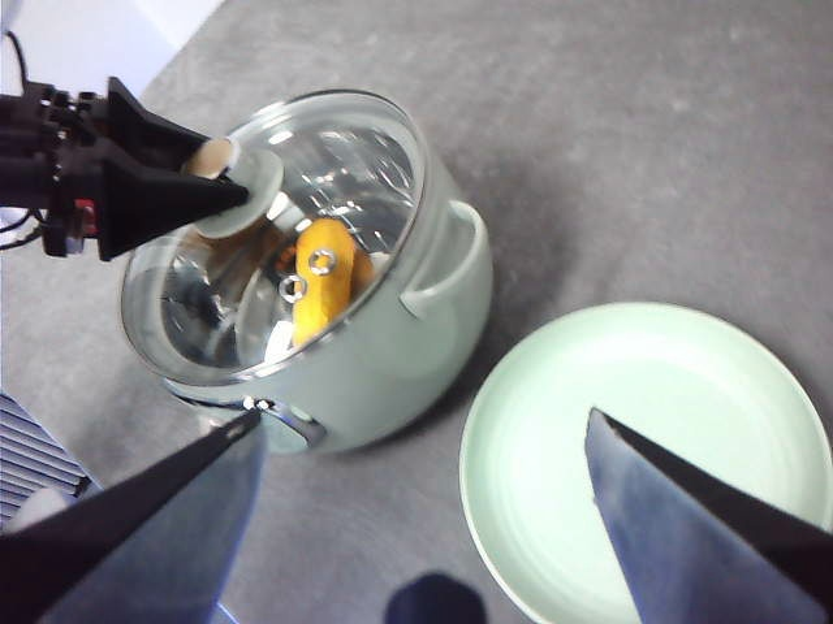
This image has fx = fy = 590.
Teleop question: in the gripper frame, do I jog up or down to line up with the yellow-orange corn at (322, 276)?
Down
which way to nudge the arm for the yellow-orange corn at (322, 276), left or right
Left
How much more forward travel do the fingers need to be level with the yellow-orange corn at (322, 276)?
28.9 cm
